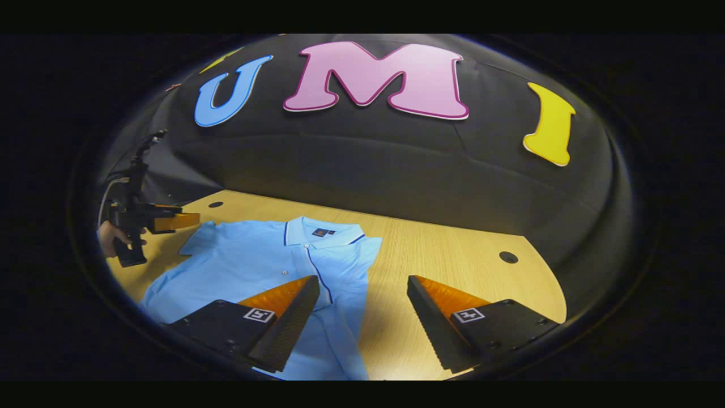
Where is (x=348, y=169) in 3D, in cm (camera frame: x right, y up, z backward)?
(-3.5, 12.9, -39.2)

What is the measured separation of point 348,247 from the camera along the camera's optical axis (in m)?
0.336

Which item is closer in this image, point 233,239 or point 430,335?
point 430,335

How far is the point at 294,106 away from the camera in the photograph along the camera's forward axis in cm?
27.8

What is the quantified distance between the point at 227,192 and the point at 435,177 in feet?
2.498

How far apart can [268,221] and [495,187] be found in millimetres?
576

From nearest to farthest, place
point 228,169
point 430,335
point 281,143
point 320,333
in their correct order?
point 430,335, point 320,333, point 281,143, point 228,169

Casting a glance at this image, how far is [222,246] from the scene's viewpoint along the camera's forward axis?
10.66 inches

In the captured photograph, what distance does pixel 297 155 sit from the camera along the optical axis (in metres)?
0.386

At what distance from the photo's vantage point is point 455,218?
424mm

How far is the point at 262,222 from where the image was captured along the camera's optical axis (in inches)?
14.77

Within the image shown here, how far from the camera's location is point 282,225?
1.218 feet

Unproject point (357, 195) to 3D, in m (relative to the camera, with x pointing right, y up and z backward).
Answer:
(-0.015, 0.065, -0.447)

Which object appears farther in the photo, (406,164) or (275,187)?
(275,187)

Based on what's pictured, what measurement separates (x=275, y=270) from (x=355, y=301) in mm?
148

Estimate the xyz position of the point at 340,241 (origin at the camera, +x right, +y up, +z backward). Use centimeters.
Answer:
(-4.5, -5.6, -34.8)

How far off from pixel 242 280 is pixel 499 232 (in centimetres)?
67.5

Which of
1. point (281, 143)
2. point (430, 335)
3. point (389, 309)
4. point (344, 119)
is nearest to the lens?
point (430, 335)

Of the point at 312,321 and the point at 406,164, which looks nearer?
the point at 312,321

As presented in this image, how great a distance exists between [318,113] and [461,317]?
16.43 inches

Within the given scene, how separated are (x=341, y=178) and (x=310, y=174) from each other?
0.294 feet

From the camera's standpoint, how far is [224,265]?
0.741 feet

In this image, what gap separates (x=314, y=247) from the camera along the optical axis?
32.1 cm
